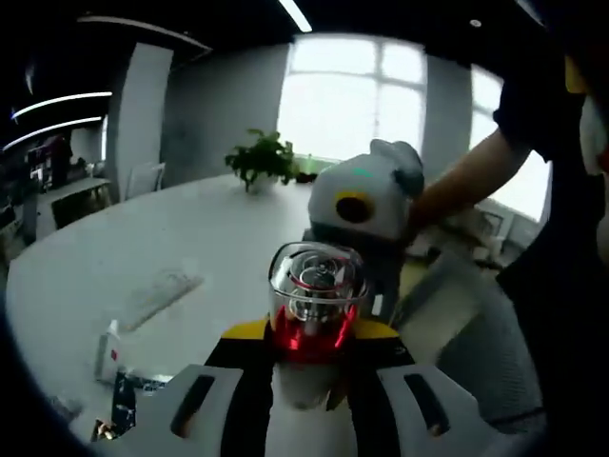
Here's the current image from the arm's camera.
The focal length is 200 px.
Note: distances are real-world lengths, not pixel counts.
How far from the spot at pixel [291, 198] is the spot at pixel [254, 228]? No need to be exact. Around 41 cm, point to point.
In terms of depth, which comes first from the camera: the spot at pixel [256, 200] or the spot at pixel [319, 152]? The spot at pixel [256, 200], I think.
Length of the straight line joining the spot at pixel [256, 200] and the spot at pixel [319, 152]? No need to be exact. Close to 168 cm.
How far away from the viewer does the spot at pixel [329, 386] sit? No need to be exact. Approximately 8 cm.
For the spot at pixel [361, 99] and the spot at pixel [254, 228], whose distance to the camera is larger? It would be the spot at pixel [361, 99].
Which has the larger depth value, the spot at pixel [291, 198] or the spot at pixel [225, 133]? The spot at pixel [225, 133] is the more distant one.
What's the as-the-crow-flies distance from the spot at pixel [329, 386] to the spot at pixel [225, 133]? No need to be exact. They're about 306 cm apart.
